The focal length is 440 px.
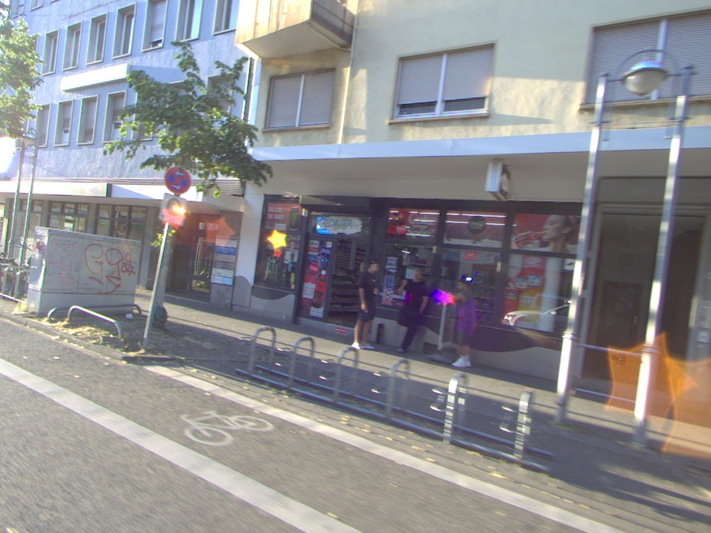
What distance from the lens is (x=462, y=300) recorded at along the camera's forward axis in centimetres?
858

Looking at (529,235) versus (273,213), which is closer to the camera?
(529,235)

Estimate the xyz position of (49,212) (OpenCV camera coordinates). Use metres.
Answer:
(-12.78, -2.19, 17.94)

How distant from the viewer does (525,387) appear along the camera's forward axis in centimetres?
754

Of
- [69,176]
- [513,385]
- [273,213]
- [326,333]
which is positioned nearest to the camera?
[513,385]

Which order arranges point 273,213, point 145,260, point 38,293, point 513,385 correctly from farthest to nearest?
point 145,260 > point 273,213 > point 38,293 > point 513,385

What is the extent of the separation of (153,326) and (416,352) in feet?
17.5

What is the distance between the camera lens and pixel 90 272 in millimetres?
9017

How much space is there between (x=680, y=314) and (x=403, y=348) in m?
5.96

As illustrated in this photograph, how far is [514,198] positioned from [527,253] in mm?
1075

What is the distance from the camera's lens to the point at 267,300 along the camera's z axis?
465 inches

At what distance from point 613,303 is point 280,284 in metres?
9.64

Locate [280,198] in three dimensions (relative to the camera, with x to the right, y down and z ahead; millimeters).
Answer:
(-2048, -1763, 11843)

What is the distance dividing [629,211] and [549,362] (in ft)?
9.69

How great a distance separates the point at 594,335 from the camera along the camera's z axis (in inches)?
509

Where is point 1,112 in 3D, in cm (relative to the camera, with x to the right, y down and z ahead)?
(-1188, -499, 1444)

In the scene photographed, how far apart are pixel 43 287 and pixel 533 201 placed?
963 cm

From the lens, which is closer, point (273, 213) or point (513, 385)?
point (513, 385)

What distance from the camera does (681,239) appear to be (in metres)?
10.0

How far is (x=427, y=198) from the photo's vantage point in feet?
32.2

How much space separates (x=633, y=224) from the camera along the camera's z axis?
9.63 m

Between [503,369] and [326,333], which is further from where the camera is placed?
[326,333]

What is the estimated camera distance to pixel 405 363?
8.21m
